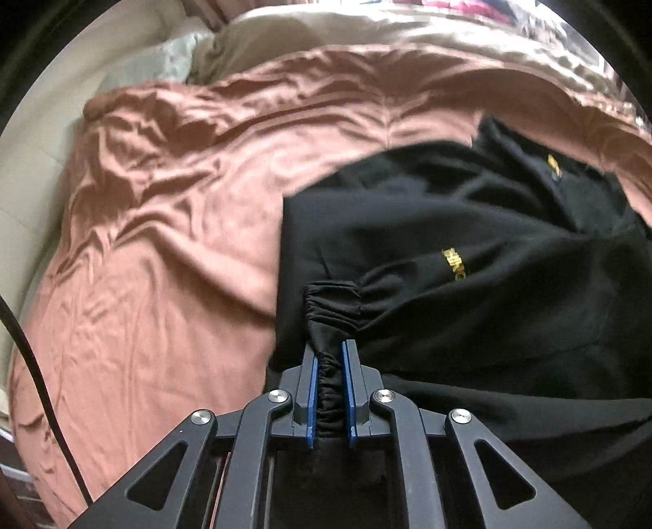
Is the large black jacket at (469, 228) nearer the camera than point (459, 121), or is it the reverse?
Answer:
The large black jacket at (469, 228)
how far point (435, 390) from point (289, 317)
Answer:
Roughly 3.7 inches
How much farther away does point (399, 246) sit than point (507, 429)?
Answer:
Roughly 2.5 inches
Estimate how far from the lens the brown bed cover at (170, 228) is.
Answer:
Roughly 9.9 inches
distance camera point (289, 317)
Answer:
Roughly 5.9 inches
